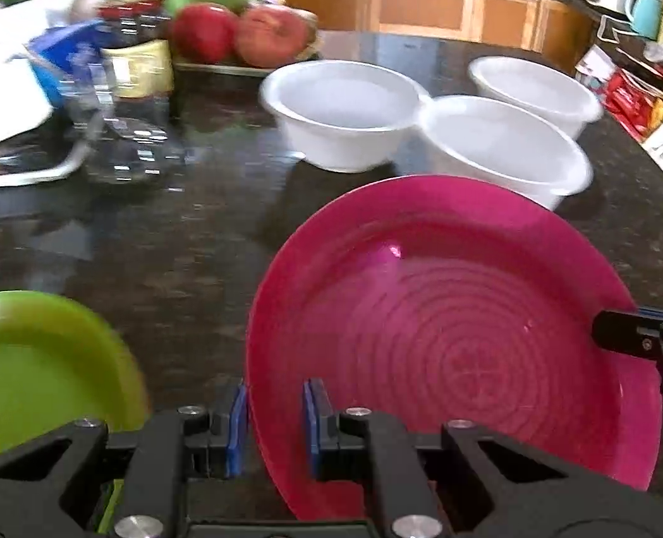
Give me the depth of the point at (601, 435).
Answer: 165 millimeters
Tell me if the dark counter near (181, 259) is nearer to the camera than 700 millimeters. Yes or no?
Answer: Yes
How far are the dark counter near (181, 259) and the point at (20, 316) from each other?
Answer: 105 millimeters
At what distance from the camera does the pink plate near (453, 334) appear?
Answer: 184 millimeters
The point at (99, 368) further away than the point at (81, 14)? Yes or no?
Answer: No
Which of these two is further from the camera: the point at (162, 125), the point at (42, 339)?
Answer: The point at (162, 125)
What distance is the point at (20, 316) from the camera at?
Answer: 222 millimeters
